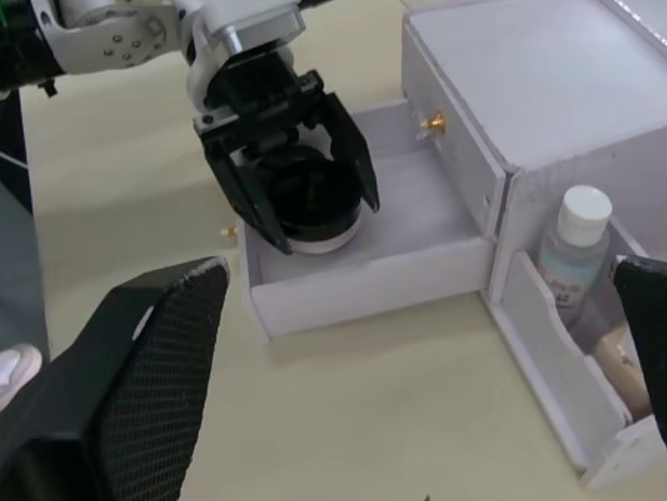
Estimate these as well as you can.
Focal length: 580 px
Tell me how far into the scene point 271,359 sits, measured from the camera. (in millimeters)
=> I'd estimate 346 millimeters.
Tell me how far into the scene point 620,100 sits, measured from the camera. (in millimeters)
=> I'd estimate 290 millimeters.
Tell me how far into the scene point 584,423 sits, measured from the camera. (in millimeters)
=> I'd estimate 283 millimeters.
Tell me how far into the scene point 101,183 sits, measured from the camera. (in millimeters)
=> I'd estimate 452 millimeters.
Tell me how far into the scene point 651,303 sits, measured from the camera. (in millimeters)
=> I'd estimate 88 millimeters.
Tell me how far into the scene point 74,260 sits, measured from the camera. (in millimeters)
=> I'd estimate 404 millimeters.
